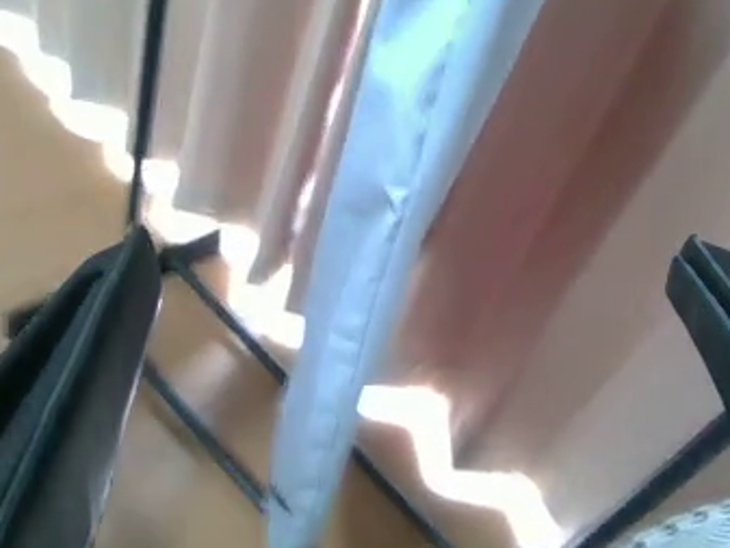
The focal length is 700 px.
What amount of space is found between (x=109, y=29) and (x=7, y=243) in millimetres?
367

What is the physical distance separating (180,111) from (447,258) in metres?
0.503

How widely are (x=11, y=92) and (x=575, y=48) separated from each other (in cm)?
103.9

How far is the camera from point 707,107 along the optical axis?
64.3 centimetres

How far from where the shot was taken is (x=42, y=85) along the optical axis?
4.264ft

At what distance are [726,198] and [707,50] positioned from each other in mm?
142

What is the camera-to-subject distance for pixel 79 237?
1103 mm

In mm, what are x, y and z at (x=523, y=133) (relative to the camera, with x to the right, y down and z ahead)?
(170, -150, 754)

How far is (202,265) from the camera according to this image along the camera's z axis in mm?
1099

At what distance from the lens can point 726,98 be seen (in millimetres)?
630

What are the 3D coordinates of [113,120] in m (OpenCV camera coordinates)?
(-0.434, -0.267, 1.230)

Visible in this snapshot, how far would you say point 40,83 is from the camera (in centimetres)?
130.0

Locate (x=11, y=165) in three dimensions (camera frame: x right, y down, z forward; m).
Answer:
(-0.582, -0.179, 1.168)

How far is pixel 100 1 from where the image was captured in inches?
42.44

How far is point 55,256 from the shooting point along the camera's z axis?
3.503 feet

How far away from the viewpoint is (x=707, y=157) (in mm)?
664
